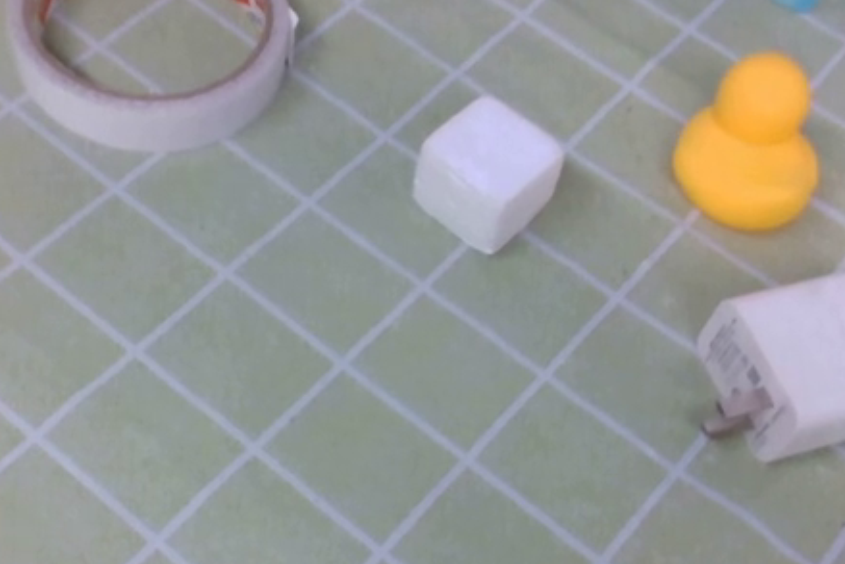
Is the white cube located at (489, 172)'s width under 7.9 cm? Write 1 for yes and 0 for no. 1
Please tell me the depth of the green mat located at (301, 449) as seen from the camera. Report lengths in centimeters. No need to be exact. 35 cm.
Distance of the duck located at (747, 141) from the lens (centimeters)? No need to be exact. It's roughly 39 cm from the lens.
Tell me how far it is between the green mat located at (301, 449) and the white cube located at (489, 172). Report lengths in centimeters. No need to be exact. I get 11 cm.
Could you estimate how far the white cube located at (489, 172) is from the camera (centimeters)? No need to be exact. Roughly 37 cm from the viewpoint.
